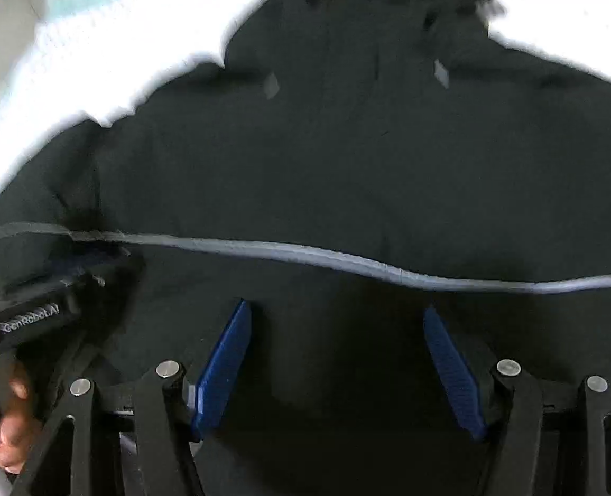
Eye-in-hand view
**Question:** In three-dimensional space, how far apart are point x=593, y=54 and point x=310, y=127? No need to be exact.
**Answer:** About 0.26 metres

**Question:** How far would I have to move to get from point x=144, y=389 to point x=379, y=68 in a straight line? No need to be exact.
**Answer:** About 0.22 metres

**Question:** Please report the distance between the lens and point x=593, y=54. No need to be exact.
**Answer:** About 0.16 metres

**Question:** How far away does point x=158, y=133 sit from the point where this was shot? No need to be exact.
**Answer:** About 0.23 metres

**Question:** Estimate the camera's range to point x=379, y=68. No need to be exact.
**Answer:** About 0.19 metres

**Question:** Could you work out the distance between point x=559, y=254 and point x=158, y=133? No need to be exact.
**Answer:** About 0.28 metres

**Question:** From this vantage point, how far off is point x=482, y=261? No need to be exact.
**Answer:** About 0.12 metres

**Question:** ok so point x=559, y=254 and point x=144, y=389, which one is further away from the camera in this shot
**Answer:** Point x=559, y=254

